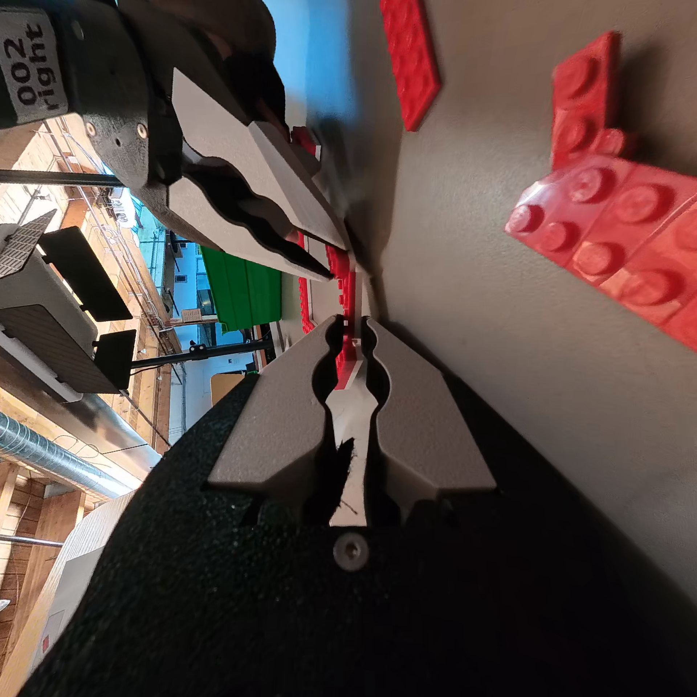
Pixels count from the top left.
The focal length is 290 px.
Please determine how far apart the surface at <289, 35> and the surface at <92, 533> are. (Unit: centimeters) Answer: Roughly 68.0 centimeters.
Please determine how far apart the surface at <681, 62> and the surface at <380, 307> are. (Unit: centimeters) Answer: Roughly 10.7 centimeters.
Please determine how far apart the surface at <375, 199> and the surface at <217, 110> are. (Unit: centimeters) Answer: Roughly 7.7 centimeters.
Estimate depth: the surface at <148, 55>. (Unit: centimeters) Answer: Roughly 12.6 centimeters.
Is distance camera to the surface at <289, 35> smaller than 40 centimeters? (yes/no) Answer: Yes.
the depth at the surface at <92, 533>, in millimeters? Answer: Roughly 457 millimeters.
